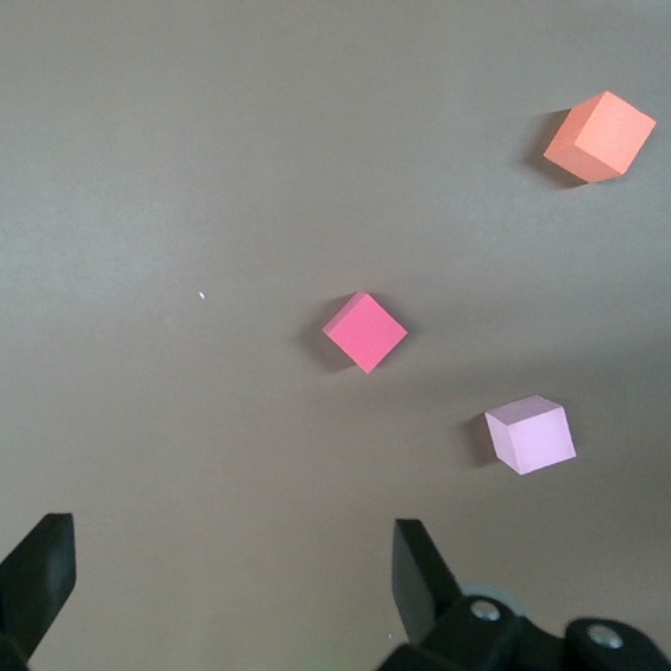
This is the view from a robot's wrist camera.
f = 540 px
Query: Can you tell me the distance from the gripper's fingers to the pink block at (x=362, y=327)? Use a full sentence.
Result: The gap between the jaw tips and the pink block at (x=362, y=327) is about 16.4 inches.
